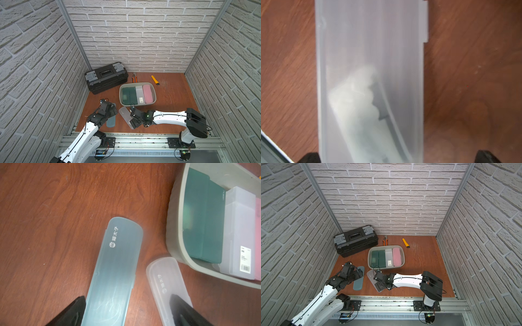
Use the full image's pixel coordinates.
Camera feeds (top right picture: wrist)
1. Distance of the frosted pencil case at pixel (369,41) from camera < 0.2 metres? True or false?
true
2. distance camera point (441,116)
Roughly 0.137 metres.
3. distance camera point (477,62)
0.127 metres from the camera.
